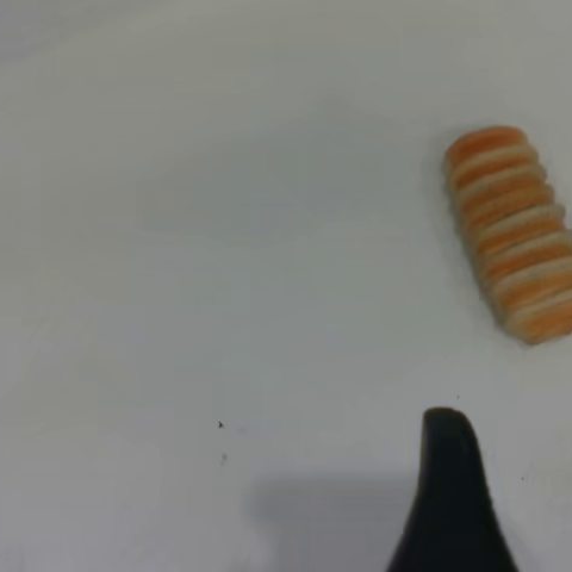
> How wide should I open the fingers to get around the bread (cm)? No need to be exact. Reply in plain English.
Roughly 6 centimetres.
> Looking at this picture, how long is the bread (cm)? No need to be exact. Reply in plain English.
Roughly 15 centimetres.
